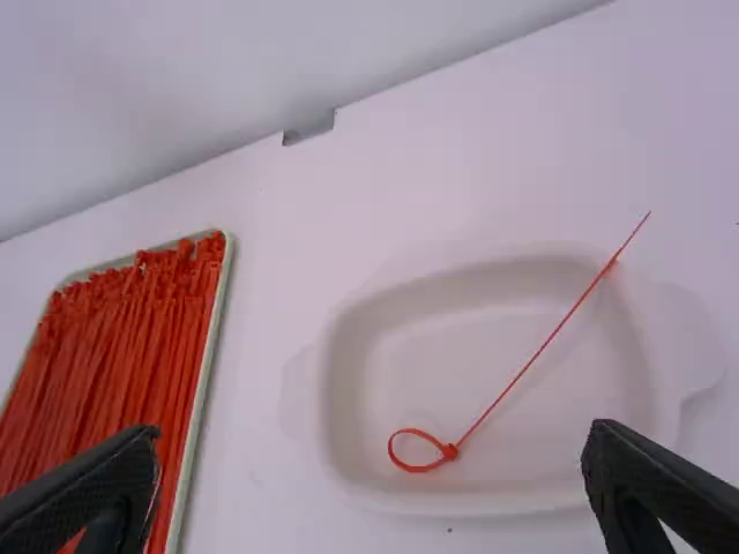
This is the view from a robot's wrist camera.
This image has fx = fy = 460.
finger alignment to the white dish at x=508, y=491 - Right: 6.8 cm, then down: 12.2 cm
fingertip plane to the white dish at x=508, y=491 - 8.9 cm
